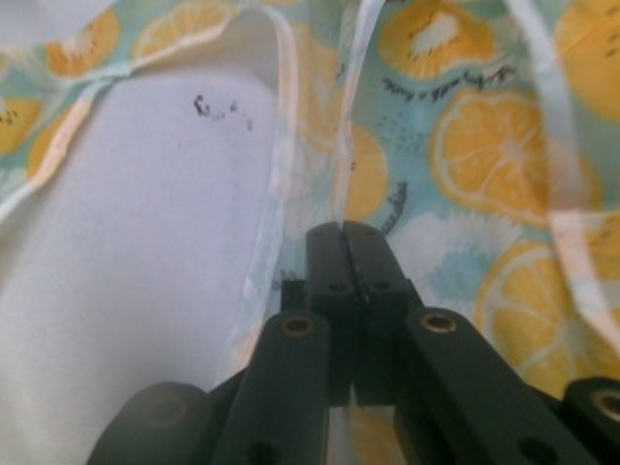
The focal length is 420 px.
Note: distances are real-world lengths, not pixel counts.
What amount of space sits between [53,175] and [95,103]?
37mm

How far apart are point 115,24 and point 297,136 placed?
11.5 cm

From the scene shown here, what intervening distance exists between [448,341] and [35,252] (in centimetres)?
13.4

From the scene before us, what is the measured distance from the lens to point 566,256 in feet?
0.374

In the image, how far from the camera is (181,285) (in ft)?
0.411

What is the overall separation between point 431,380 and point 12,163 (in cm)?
17.0

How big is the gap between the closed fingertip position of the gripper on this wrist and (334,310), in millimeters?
36

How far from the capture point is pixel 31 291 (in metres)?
0.131

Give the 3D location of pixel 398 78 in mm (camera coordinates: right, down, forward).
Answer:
(31, -53, 146)

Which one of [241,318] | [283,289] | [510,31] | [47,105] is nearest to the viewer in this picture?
[283,289]

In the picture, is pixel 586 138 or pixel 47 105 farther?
pixel 47 105

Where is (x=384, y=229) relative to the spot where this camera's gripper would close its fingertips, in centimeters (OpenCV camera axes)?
(1.5, -0.7, 1.1)

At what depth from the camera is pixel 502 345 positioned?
10.5 centimetres

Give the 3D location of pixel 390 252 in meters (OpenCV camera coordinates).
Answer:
(0.017, 0.004, 0.091)

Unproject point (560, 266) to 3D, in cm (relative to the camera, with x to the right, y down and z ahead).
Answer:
(6.8, 0.9, 11.4)

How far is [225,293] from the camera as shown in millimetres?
122

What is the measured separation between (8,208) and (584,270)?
0.185 metres

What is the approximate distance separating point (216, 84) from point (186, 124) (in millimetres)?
23

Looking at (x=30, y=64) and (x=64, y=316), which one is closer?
(x=64, y=316)

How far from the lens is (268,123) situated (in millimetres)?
154

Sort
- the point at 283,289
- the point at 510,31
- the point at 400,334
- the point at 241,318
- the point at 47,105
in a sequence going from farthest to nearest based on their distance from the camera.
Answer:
the point at 47,105 > the point at 510,31 > the point at 241,318 > the point at 283,289 > the point at 400,334

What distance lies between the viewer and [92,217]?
0.142 m

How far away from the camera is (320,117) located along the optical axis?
0.478 feet

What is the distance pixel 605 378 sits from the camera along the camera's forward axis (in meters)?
0.060

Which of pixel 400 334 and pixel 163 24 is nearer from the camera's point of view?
pixel 400 334

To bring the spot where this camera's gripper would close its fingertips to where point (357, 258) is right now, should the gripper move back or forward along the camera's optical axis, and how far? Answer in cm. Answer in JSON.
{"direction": "back", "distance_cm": 2.4}

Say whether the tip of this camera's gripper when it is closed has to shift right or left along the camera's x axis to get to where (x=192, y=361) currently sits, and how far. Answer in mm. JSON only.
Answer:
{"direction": "left", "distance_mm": 39}
